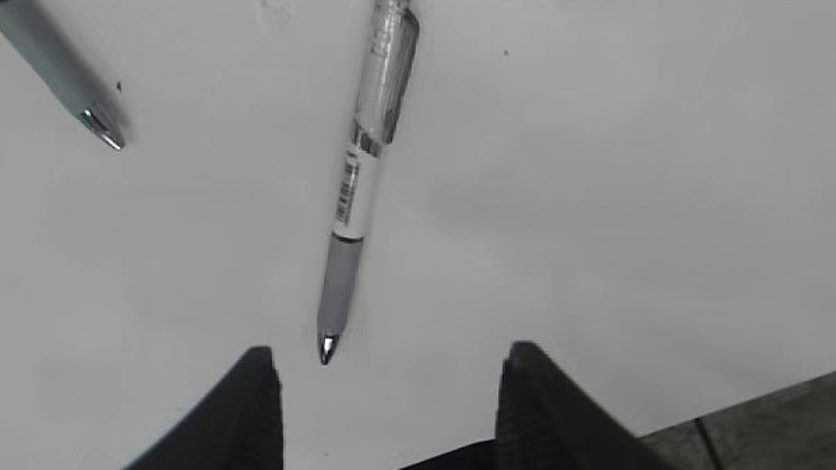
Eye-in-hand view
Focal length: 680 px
(1) To make more packing room between the gripper and the blue-grey pen at <13, 10>, which direction should the blue-grey pen at <13, 10> be pushed, as seen from the camera, left or right?
Solution: left
(2) Drawing a vertical divider line midway between the grey pen at <394, 24> and the blue-grey pen at <13, 10>, which side of it is the grey pen at <394, 24> on, right or left?
Solution: right
